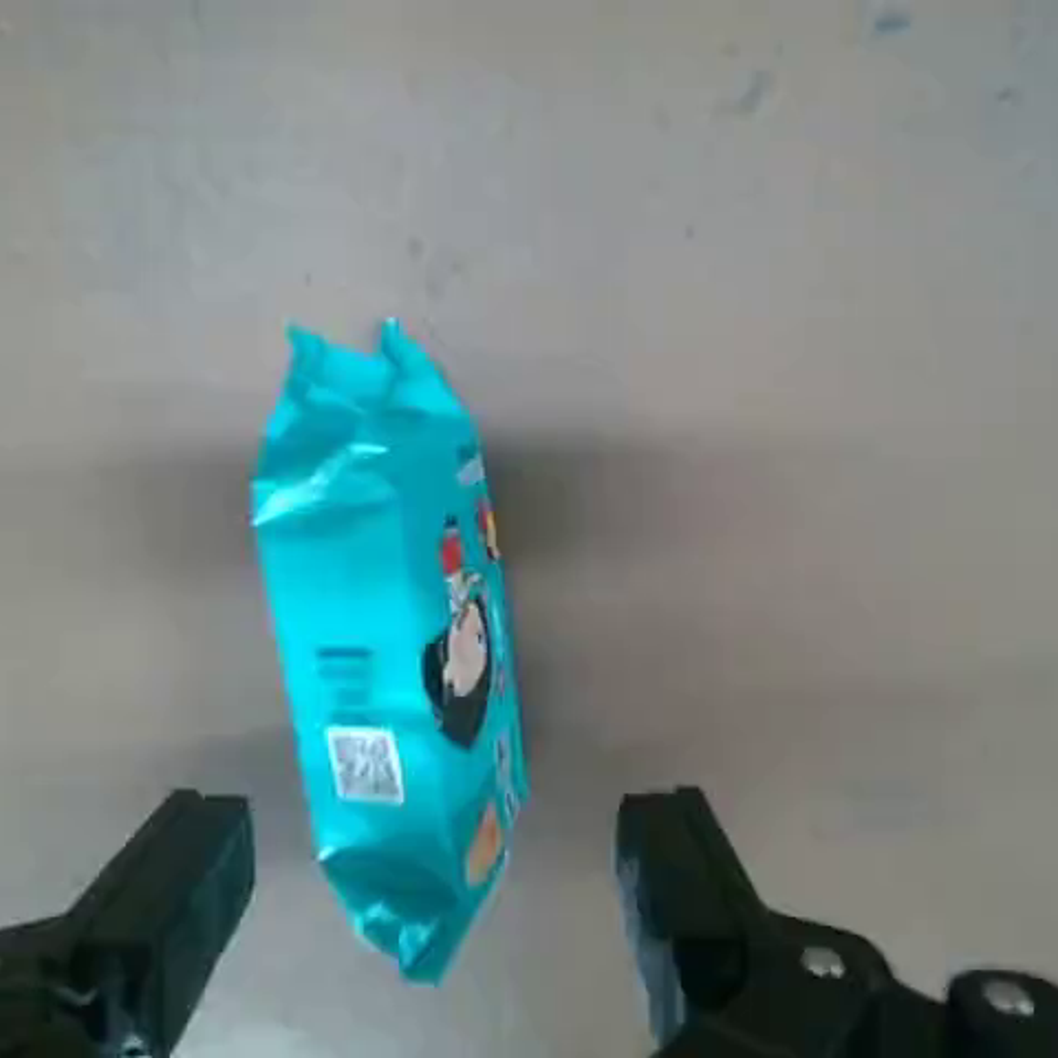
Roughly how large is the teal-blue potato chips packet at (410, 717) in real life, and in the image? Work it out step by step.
Physical size ≈ 12.2 cm
Edges: (341, 344), (455, 953)
Apparent size = √((455 - 341)² + (953 - 344)²) = 620 px
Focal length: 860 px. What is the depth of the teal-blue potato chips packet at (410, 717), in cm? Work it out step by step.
Distance = focal length × physical size / apparent size = 860 × 12.2 / 620 = 16.9 cm
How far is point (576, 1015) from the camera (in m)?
0.229
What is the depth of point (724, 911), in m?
0.102
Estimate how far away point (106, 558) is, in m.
0.195
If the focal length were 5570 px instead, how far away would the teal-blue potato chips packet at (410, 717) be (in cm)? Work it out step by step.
Distance = focal length × physical size / apparent size = 5570 × 12.2 / 620 = 109.6 cm
